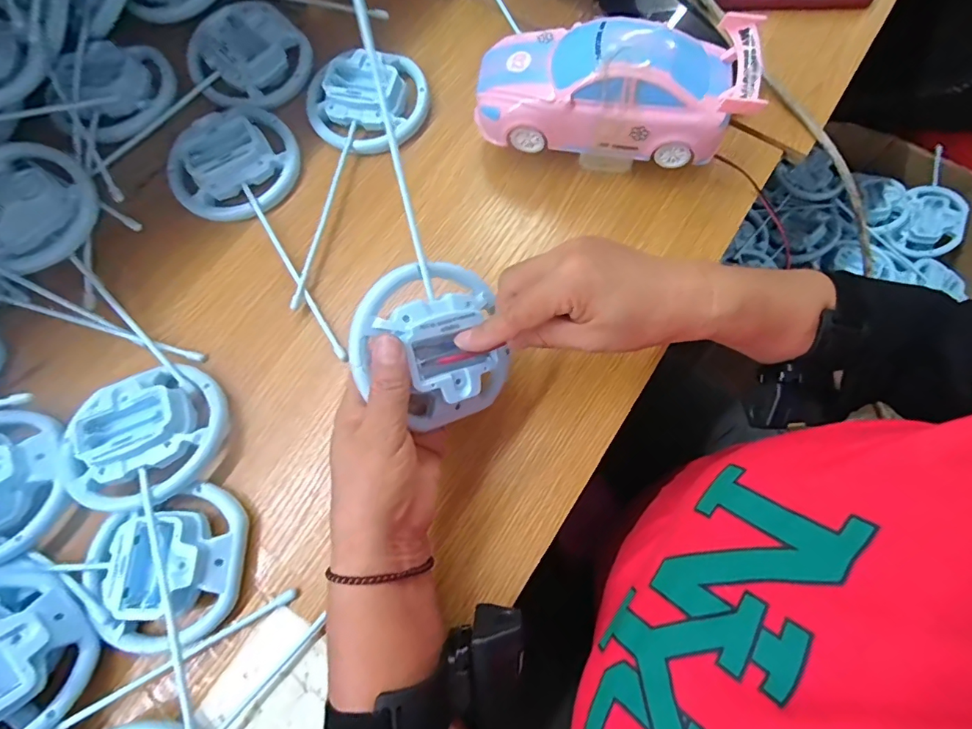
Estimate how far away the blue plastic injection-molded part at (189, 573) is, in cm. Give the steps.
Endpoints: (196, 485), (195, 643)
Actual span ≈ 10.1 cm
Span in the image = √((196 − 195)² + (643 − 485)²) = 158 px
Focal length ≈ 480 px
Depth = focal length × actual span / span in the image = 480 × 10.1 / 158 = 30.7 cm
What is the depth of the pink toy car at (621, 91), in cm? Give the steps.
Endpoints: (474, 111), (766, 102)
Actual span ≈ 22.4 cm
Span in the image = √((766 − 474)² + (111 − 102)²) = 292 px
Depth = focal length × actual span / span in the image = 480 × 22.4 / 292 = 36.8 cm
